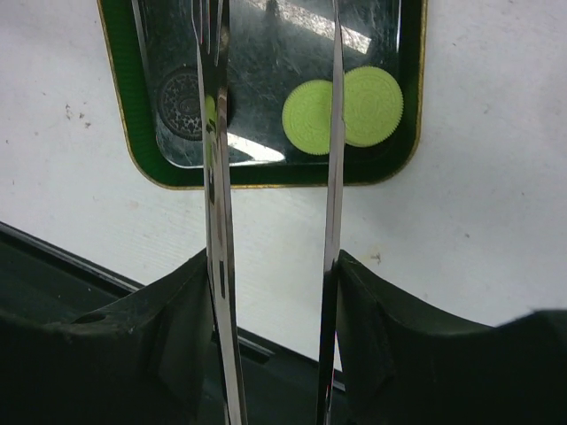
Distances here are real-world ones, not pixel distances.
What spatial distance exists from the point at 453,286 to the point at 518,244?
0.05m

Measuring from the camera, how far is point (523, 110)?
20.1cm

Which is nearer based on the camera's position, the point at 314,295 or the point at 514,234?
the point at 514,234

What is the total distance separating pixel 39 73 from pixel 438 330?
0.30 metres

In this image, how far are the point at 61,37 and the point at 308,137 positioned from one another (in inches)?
7.22

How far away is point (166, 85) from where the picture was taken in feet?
0.71

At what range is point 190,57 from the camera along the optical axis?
22.1 centimetres

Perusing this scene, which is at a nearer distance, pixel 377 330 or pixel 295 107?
pixel 377 330

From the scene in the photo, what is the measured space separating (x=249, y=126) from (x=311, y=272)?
11.5 centimetres

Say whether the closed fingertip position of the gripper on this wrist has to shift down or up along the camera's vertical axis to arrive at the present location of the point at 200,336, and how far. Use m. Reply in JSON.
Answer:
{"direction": "down", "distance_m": 0.020}

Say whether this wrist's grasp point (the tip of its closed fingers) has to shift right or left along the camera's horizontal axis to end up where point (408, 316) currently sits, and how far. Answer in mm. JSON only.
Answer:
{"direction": "right", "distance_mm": 31}

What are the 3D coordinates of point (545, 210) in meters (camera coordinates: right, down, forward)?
(0.166, -0.001, 0.217)

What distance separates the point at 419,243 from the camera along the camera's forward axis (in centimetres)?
23.8

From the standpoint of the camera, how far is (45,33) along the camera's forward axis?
0.775 feet

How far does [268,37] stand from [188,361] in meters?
0.19

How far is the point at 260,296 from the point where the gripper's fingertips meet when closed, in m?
0.14

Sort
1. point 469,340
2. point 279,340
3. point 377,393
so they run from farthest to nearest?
point 279,340
point 377,393
point 469,340

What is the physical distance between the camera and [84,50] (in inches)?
9.26

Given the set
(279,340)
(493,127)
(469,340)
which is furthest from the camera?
(279,340)

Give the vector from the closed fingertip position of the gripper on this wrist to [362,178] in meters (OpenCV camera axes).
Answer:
(0.052, -0.039, 0.062)

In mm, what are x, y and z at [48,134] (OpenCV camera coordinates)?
(-177, -59, 262)

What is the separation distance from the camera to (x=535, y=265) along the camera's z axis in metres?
0.23

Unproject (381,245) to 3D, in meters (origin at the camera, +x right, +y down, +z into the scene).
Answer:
(0.070, 0.024, 0.244)

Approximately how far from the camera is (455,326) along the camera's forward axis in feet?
0.22

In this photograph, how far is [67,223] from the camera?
287mm

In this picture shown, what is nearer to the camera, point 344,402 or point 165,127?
point 165,127

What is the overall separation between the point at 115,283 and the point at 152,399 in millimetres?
259
